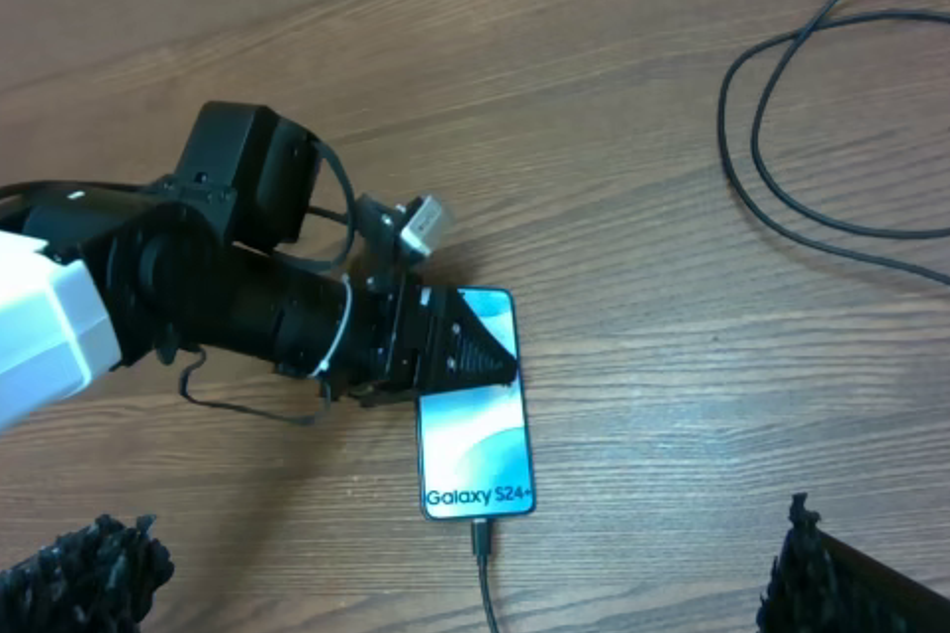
Question: In the direction the gripper is pointing, how far off is the phone seen at x=470, y=422 (millimetres)?
Answer: 302 mm

